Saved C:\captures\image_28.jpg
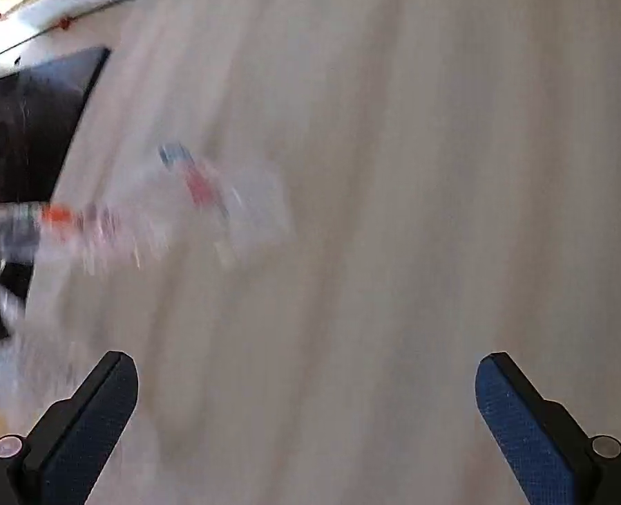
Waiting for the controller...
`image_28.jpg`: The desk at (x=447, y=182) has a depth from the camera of 6.2 inches.
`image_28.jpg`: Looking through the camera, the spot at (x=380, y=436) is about 5.7 inches away.
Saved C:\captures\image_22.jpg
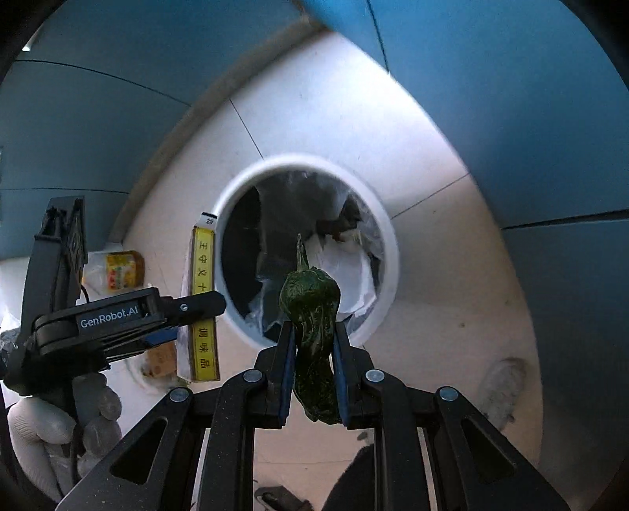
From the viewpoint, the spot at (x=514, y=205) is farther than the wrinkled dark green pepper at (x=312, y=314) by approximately 5.3 inches.
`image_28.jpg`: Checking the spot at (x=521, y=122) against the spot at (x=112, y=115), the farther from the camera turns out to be the spot at (x=112, y=115).
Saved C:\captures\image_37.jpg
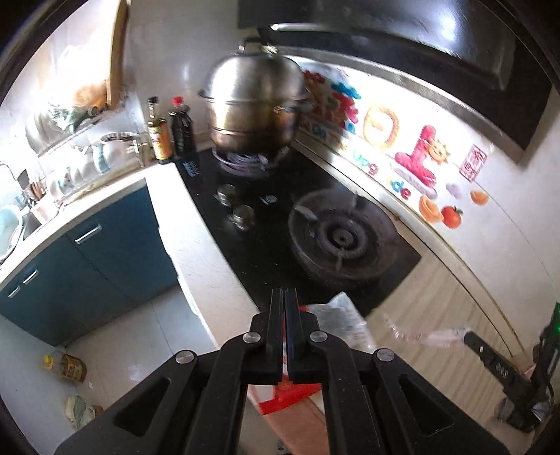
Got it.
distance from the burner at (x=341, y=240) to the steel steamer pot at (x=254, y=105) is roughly 15.7 inches
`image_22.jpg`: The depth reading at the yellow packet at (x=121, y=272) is 28.7 inches.
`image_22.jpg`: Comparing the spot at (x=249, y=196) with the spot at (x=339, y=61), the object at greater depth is the spot at (x=339, y=61).
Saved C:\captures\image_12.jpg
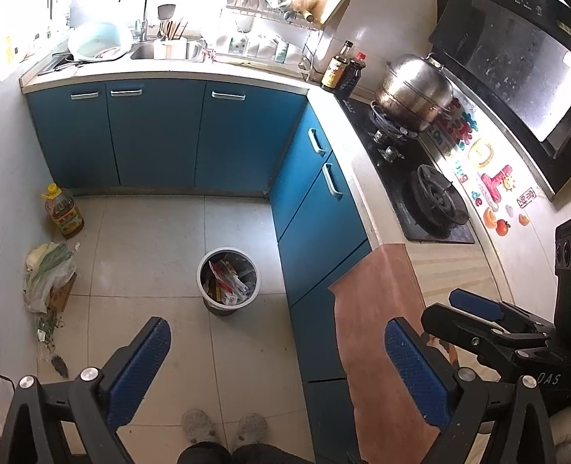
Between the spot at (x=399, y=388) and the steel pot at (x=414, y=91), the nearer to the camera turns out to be the spot at (x=399, y=388).
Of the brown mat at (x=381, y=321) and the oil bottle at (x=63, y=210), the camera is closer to the brown mat.
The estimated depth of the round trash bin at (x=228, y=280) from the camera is 40.0 inches.
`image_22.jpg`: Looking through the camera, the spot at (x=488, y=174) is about 11.0 inches away.
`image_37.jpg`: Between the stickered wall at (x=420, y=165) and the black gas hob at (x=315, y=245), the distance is 13.7 inches.
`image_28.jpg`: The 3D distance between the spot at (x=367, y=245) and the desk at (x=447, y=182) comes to 1.6 inches.
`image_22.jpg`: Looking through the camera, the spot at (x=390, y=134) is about 16.2 inches away.
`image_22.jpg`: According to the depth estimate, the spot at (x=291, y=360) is 3.6 inches from the camera.
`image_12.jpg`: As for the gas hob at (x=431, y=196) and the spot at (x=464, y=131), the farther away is the spot at (x=464, y=131).
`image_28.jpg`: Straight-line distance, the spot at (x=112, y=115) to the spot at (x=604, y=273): 11.5 inches.
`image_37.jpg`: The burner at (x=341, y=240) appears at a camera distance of 18.4 inches.
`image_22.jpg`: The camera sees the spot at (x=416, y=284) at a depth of 17.0 inches.
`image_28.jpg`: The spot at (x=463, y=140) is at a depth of 6.2 inches.
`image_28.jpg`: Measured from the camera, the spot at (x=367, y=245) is 6.4 inches away.
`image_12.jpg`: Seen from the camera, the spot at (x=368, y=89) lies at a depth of 40.7 inches.
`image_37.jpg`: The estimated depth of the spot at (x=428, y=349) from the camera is 13.1 inches.
